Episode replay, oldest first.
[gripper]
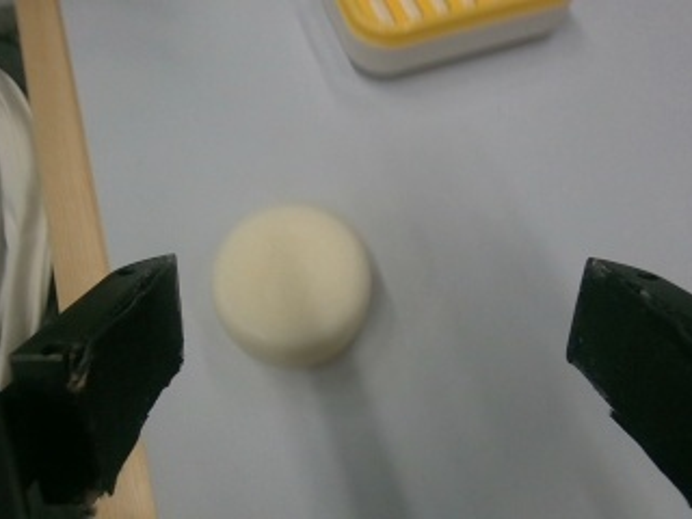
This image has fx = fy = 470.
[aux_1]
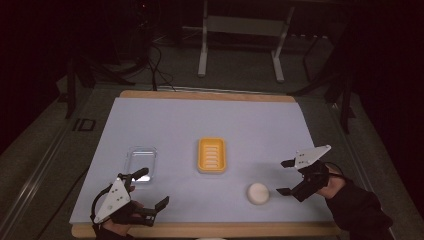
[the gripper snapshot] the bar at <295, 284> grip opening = 2.4 inches.
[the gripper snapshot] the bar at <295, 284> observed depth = 7.0 inches.
